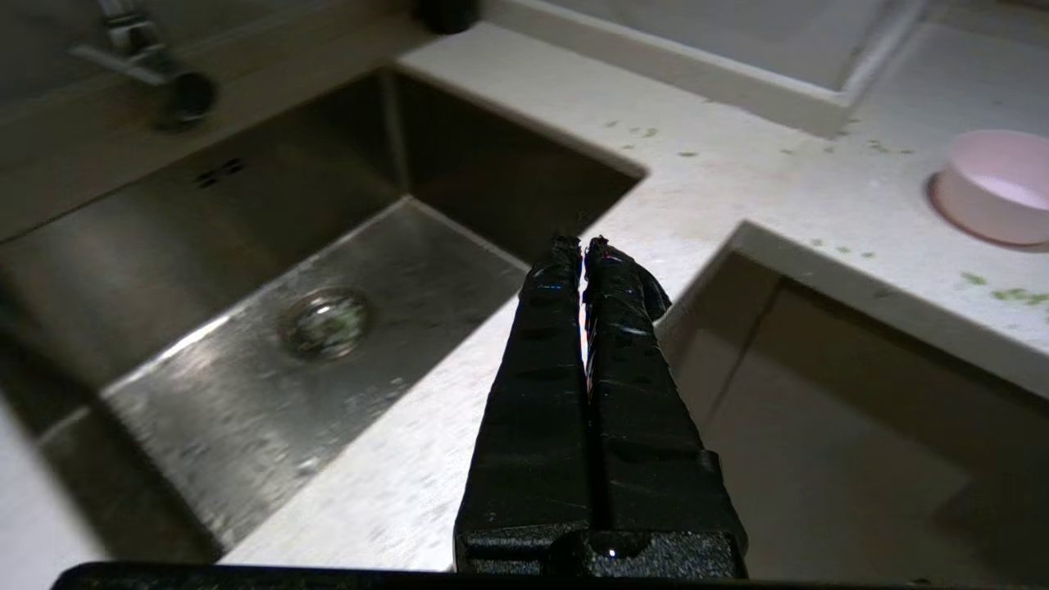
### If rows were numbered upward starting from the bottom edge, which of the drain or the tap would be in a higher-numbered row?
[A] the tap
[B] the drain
A

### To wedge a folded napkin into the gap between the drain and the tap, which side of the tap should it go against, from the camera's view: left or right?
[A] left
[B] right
B

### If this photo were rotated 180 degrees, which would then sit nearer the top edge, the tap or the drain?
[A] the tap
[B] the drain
B

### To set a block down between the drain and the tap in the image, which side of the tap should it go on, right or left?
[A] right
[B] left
A

